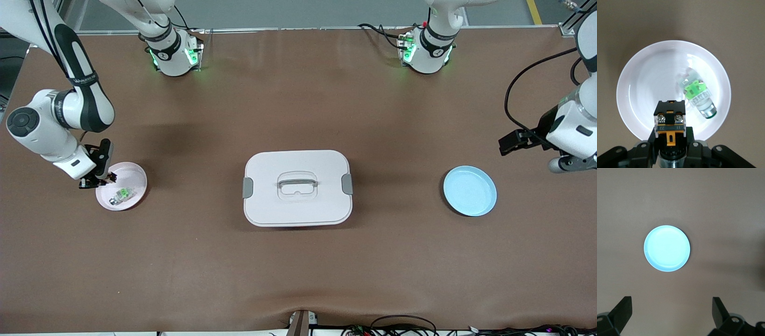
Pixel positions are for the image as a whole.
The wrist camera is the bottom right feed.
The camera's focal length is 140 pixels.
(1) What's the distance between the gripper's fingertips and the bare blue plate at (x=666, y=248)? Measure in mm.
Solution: about 400mm
